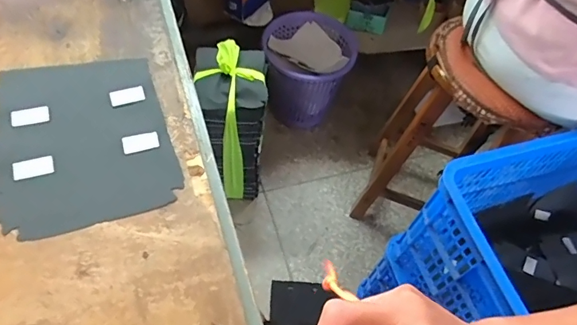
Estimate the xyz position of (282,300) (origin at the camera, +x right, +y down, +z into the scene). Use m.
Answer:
(-0.016, 0.376, 1.176)

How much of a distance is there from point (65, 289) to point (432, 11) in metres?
1.323

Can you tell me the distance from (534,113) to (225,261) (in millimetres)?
655

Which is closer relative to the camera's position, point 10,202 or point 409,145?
point 10,202

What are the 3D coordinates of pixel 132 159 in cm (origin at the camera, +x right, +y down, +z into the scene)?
(-16.3, -0.3, 45.0)

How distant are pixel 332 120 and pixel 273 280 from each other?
1.971 ft

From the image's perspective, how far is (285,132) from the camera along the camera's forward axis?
1.487 meters

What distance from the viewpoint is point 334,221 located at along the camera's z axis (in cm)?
131.8

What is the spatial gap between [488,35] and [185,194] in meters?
0.636

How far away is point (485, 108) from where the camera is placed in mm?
786

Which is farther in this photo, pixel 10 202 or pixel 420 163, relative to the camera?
pixel 420 163

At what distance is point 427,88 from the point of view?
1.142 m

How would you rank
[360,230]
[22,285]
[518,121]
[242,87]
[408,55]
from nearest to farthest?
[22,285] < [518,121] < [242,87] < [360,230] < [408,55]

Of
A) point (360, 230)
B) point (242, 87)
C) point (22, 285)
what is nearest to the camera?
point (22, 285)

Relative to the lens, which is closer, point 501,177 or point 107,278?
point 107,278

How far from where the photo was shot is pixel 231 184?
1232mm

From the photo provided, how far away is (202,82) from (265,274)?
0.541 meters

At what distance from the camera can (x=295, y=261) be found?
122.4cm

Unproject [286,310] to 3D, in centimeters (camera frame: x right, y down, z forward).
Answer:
(-0.6, 40.2, 116.6)

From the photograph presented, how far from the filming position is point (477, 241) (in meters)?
0.618

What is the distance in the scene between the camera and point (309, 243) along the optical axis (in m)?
1.264

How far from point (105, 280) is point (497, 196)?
750 mm

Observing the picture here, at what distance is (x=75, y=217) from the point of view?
411 mm
